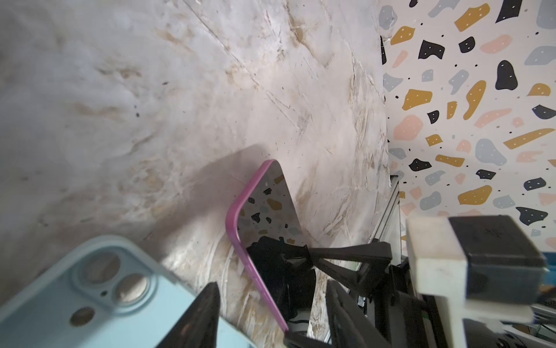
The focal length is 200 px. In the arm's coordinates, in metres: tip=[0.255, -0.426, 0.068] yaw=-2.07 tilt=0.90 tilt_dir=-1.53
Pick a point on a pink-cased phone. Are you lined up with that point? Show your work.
Pink-cased phone: pixel (263, 204)
Going straight down, the gripper lands at: (210, 261)
Offset right in the picture ≈ 0.031 m
Offset up in the picture ≈ 0.034 m
Picture right, in the arm's axes = (cos(yaw), sin(yaw)) = (cos(-2.07), sin(-2.07)) = (-0.479, -0.878)
Picture up, in the arm's axes = (-sin(yaw), cos(yaw)) = (0.878, -0.479)
Move = offset right × picture right + offset up × picture up = 0.031 × (-0.479, -0.878) + 0.034 × (0.878, -0.479) = (0.015, -0.044) m
Goal = tip + move = (0.255, -0.426) + (0.015, -0.044) = (0.270, -0.470) m
Distance to move = √(0.015² + (-0.044)²) = 0.046 m
Lined up (within 0.02 m)? 0.046 ≥ 0.02, so no
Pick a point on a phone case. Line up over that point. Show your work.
Phone case: pixel (68, 311)
Going straight down, the gripper lands at: (210, 261)
Offset right in the picture ≈ -0.067 m
Offset up in the picture ≈ 0.001 m
Picture right, in the arm's axes = (cos(yaw), sin(yaw)) = (cos(-2.07), sin(-2.07)) = (-0.479, -0.878)
Picture up, in the arm's axes = (-sin(yaw), cos(yaw)) = (0.878, -0.479)
Move = offset right × picture right + offset up × picture up = -0.067 × (-0.479, -0.878) + 0.001 × (0.878, -0.479) = (0.033, 0.058) m
Goal = tip + move = (0.255, -0.426) + (0.033, 0.058) = (0.288, -0.368) m
Distance to move = √(0.033² + 0.058²) = 0.067 m
Lined up already (within 0.02 m)? 0.067 ≥ 0.02, so no
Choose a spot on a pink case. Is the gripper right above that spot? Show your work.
Pink case: pixel (240, 201)
Going straight down, the gripper lands at: (210, 261)
Offset right in the picture ≈ 0.011 m
Offset up in the picture ≈ 0.038 m
Picture right, in the arm's axes = (cos(yaw), sin(yaw)) = (cos(-2.07), sin(-2.07)) = (-0.479, -0.878)
Picture up, in the arm's axes = (-sin(yaw), cos(yaw)) = (0.878, -0.479)
Move = offset right × picture right + offset up × picture up = 0.011 × (-0.479, -0.878) + 0.038 × (0.878, -0.479) = (0.028, -0.028) m
Goal = tip + move = (0.255, -0.426) + (0.028, -0.028) = (0.283, -0.454) m
Distance to move = √(0.028² + (-0.028)²) = 0.040 m
Lined up (within 0.02 m)? 0.040 ≥ 0.02, so no
